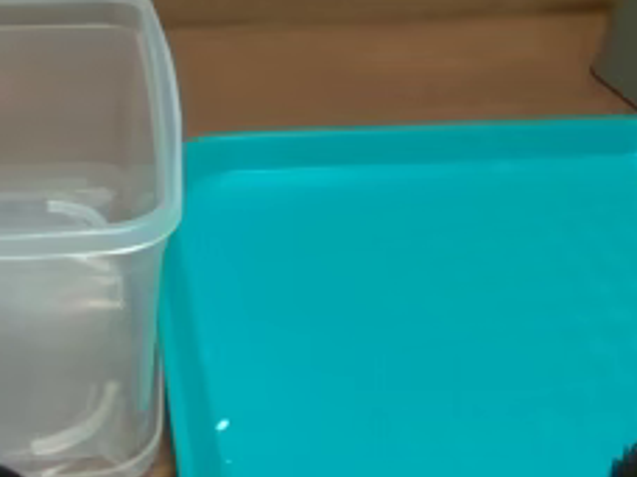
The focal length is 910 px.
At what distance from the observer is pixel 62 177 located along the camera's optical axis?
411mm

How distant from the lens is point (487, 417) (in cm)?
33.7

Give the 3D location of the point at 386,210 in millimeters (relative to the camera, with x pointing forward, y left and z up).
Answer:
(438, -31, 14)

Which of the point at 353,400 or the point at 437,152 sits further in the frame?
the point at 437,152

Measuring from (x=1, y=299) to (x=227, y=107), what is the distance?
29.5 cm

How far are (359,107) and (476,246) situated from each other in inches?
5.60

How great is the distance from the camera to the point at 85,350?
25.9 centimetres

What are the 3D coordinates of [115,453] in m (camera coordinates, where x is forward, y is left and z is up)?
(0.290, 0.065, -0.069)

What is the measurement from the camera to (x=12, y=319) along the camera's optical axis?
242mm

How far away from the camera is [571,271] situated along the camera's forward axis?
0.411 metres

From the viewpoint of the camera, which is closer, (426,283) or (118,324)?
(118,324)

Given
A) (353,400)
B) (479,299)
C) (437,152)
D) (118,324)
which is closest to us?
(118,324)

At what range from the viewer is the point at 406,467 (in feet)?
1.034

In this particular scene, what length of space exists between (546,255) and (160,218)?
232 mm

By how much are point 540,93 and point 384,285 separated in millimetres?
230

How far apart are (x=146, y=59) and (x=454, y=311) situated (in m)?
0.160

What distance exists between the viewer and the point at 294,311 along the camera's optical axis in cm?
37.3

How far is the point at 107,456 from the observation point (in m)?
0.289

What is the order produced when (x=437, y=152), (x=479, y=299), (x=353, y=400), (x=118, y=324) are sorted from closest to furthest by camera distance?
1. (x=118, y=324)
2. (x=353, y=400)
3. (x=479, y=299)
4. (x=437, y=152)

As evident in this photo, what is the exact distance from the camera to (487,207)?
44.6cm

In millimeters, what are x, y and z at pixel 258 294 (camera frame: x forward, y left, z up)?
(379, 26, -23)

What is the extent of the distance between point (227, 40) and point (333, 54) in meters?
0.071

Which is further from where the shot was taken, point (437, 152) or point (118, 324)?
point (437, 152)
